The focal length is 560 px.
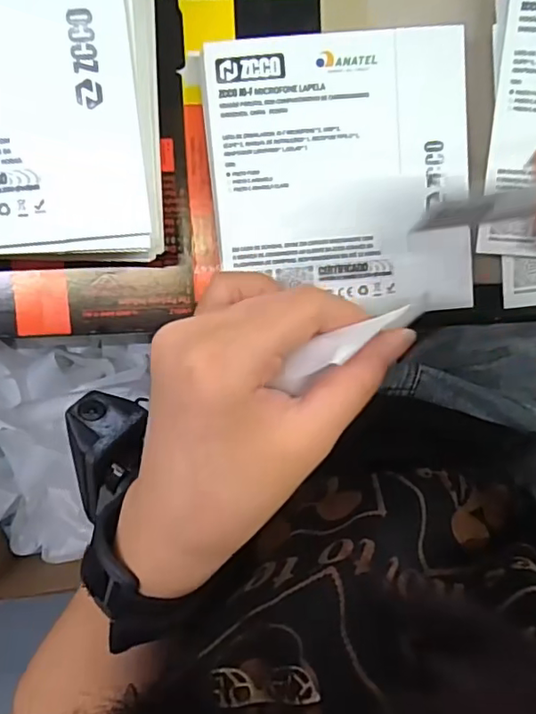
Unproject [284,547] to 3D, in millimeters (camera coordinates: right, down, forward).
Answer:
(7, 80, 234)

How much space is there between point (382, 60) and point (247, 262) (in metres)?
0.102

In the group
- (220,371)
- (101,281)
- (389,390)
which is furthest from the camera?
(389,390)

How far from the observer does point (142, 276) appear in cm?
25.7

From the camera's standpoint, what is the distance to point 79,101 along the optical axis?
192mm

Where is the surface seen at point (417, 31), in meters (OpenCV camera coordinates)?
(0.063, -0.138, 0.236)

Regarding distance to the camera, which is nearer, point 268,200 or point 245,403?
point 245,403

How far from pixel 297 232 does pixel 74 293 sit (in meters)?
0.107

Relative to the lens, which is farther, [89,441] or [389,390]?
[389,390]

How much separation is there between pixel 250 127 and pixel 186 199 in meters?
0.043

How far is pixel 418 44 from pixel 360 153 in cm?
5.1

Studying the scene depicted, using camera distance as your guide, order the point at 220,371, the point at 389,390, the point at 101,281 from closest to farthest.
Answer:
the point at 220,371
the point at 101,281
the point at 389,390

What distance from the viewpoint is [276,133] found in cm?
23.8

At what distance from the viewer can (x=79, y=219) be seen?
198mm

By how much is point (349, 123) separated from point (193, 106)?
70mm

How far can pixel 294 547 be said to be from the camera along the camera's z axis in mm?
232

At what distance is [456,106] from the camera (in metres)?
0.241

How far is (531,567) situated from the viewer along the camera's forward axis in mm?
227

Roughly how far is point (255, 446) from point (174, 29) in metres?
0.189

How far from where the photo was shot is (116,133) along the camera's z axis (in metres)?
0.194

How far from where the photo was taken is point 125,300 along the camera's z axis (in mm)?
259

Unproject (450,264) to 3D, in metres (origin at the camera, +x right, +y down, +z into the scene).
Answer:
(0.081, -0.041, 0.247)

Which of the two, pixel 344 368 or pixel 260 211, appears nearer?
pixel 344 368
